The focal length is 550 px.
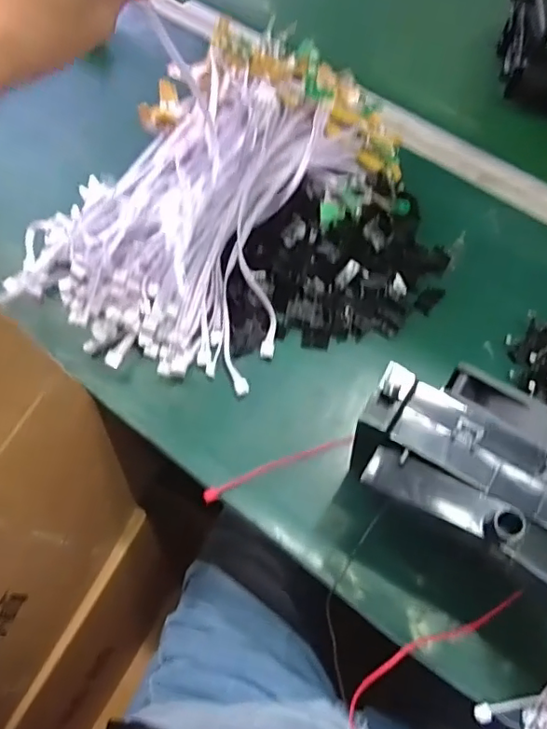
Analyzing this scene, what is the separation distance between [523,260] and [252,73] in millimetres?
311

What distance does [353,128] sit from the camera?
1.686 feet

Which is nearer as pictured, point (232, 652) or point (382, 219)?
point (382, 219)

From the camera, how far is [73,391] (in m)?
0.45

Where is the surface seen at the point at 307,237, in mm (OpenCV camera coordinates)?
(32, -115, 500)

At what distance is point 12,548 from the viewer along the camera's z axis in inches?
18.25

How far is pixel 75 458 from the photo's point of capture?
488 millimetres

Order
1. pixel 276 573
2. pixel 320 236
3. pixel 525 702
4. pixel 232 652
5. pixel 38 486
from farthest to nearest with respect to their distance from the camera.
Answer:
1. pixel 276 573
2. pixel 232 652
3. pixel 320 236
4. pixel 38 486
5. pixel 525 702

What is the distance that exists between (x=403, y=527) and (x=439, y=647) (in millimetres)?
84

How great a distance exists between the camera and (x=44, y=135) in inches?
25.10

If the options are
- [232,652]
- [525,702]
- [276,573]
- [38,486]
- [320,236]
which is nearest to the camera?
[525,702]

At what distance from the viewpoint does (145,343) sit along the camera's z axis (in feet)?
1.58

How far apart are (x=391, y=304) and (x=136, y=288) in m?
0.22

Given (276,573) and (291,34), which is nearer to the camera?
(291,34)

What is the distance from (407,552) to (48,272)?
393 mm

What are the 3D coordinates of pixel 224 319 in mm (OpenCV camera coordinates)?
(-42, -39, 483)

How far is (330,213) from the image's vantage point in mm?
503

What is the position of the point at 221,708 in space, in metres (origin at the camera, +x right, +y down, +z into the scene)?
(-0.045, 0.307, 0.502)

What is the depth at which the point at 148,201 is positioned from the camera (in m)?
0.48

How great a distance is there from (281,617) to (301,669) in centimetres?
5.8

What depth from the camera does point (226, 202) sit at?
1.620 feet

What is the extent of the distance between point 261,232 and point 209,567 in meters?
0.37

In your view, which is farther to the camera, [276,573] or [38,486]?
[276,573]
